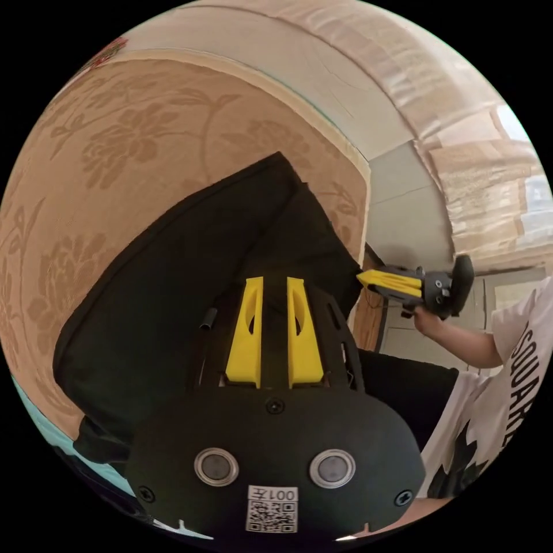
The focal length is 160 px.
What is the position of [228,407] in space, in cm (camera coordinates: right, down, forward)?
(-1.8, 4.4, 4.6)

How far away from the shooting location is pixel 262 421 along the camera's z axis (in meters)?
0.042

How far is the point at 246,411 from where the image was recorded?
0.045 metres

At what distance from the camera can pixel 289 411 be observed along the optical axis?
4.5 centimetres

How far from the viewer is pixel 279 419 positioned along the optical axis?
0.140 ft

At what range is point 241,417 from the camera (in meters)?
0.043

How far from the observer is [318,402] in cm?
4.8

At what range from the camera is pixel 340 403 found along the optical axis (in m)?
0.047

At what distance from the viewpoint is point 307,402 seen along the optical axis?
0.156 feet

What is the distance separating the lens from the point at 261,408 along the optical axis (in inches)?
1.81

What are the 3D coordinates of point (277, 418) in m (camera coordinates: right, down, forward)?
(-0.001, 0.046, 0.043)
